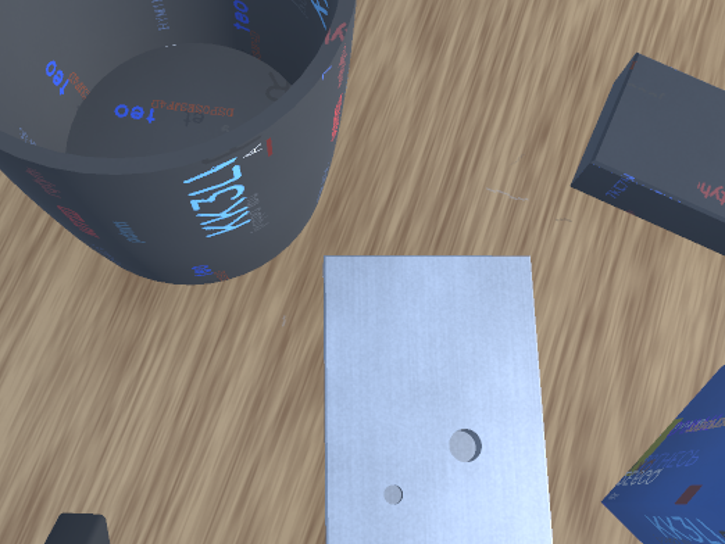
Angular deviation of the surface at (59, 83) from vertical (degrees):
5
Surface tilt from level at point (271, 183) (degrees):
89
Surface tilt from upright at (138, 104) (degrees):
90
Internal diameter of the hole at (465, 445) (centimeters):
0.8
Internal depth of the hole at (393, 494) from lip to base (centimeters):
0.3
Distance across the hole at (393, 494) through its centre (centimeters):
0.5
